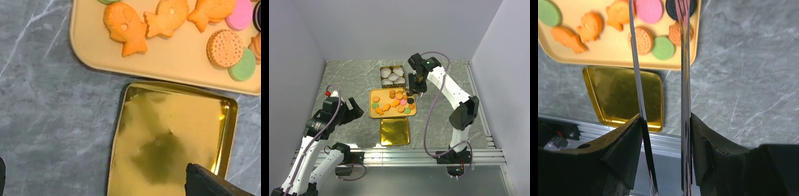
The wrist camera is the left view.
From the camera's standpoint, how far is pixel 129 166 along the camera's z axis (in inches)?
14.83

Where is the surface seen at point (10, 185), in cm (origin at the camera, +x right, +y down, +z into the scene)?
(-12.4, 8.9, 31.2)

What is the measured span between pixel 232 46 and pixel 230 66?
2.5 cm

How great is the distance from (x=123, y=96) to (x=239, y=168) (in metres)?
0.231

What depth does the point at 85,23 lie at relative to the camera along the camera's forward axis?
13.24 inches

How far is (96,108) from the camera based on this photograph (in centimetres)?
35.2

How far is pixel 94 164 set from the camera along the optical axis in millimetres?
357

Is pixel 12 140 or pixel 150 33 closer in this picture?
pixel 12 140

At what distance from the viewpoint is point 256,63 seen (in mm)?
457

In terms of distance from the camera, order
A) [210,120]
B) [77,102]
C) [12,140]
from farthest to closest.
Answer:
[210,120], [77,102], [12,140]

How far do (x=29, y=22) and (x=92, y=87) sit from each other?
9.3cm

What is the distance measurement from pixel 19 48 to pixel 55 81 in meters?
0.047

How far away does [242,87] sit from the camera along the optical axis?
17.85 inches

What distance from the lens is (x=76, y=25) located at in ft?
1.088

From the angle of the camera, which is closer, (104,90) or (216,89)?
(104,90)

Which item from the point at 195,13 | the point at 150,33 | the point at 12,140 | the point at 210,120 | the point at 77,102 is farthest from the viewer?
the point at 210,120

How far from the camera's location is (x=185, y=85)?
0.404 m

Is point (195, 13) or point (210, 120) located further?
point (210, 120)

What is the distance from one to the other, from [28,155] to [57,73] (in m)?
0.091

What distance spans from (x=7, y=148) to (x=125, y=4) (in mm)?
191

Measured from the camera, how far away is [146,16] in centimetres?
36.6

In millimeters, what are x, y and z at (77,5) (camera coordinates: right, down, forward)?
(-55, -94, 330)

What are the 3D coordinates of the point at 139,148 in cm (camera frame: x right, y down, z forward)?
(1.1, 6.1, 38.2)
